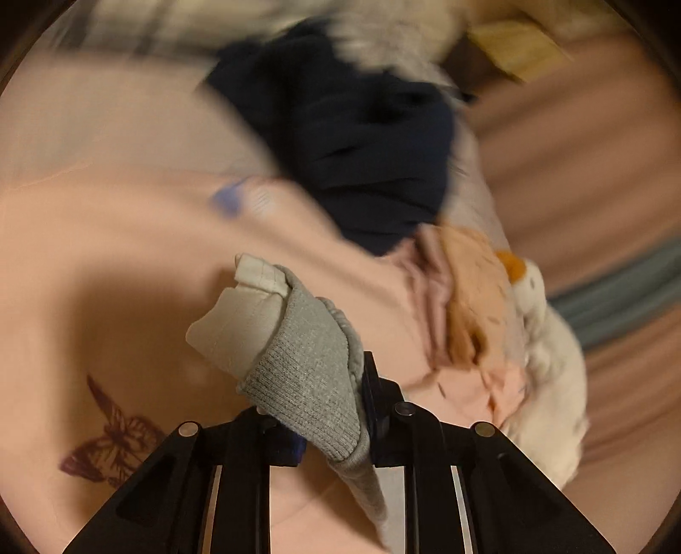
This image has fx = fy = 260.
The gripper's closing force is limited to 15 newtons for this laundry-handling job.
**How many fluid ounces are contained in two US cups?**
Two US cups contain 16 US fluid ounces.

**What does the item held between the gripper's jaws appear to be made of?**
It appears to be made of soft knitted fabric.

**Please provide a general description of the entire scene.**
A black two-jawed gripper holds a grey and white piece of fabric above a pale pink cloth surface printed with a butterfly. Dark navy, pink and peach fabrics lie beyond it, beside a white plush-like object with an orange part. The background is blurred and includes brownish-pink and grey-green areas.

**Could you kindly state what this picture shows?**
The picture shows a black gripper holding a grey and white fabric item over a pink cloth surface with other fabrics lying nearby.

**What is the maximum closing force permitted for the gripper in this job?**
The maximum permitted closing force is 15 newtons.

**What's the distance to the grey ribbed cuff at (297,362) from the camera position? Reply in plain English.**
It's 81 mm away.

